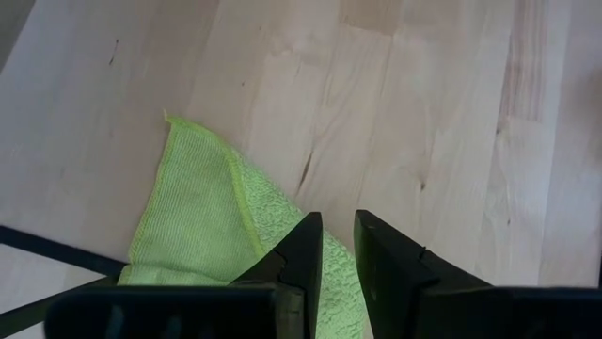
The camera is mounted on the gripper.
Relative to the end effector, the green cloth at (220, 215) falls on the left.
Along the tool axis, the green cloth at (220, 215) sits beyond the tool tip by 9 centimeters.
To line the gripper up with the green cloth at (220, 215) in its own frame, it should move 7 centimeters to the left and 5 centimeters down.
